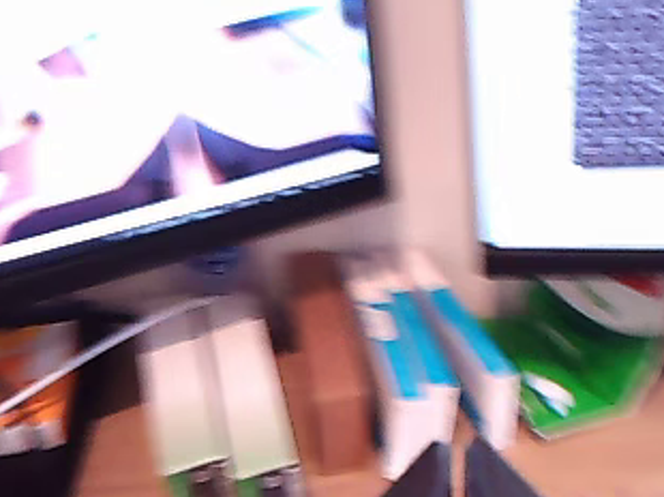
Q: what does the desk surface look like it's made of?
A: light brown wood
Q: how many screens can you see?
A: two
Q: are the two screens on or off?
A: both on
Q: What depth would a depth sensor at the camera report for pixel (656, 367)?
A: around 592 mm
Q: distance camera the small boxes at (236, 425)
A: around 505 mm
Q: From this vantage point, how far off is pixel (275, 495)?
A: around 487 mm
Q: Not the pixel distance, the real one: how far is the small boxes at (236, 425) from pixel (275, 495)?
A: around 43 mm
